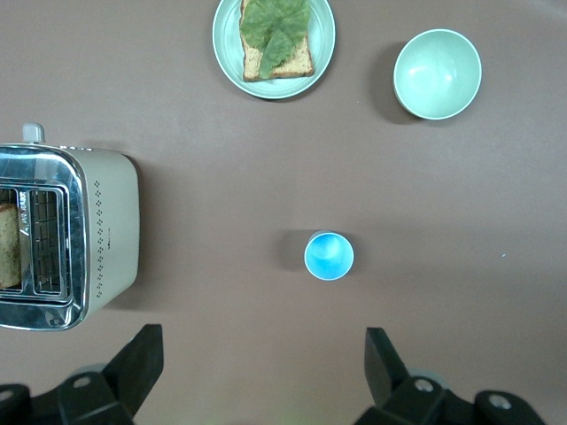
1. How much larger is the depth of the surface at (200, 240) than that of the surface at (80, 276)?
about 6.6 in
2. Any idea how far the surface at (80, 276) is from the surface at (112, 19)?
about 17.0 in
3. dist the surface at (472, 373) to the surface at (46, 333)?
about 32.4 in
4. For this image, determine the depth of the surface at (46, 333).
about 25.8 in
